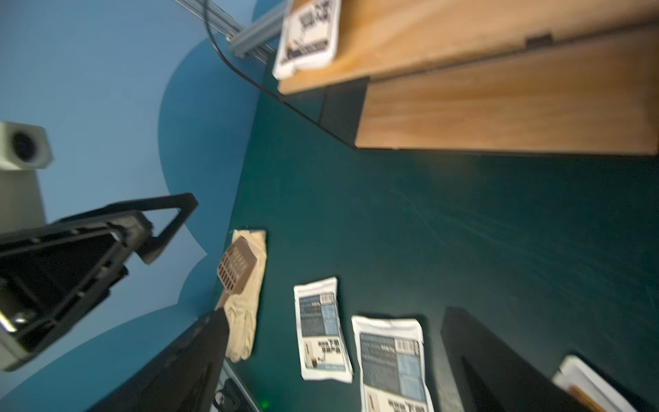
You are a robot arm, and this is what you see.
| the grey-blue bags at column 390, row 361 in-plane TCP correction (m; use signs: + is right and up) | +0.073, -0.197 |
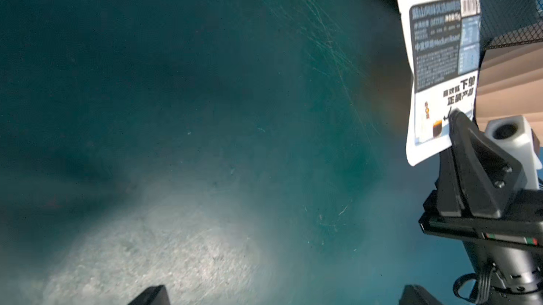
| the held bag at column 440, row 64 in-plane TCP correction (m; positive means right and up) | +0.113, +0.053 |
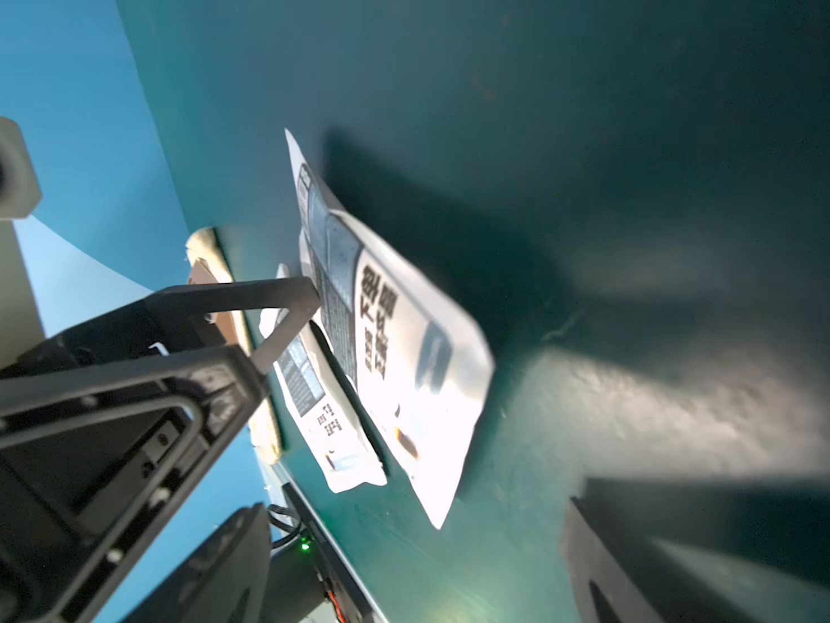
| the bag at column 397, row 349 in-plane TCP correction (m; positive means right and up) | -0.004, +0.031 |
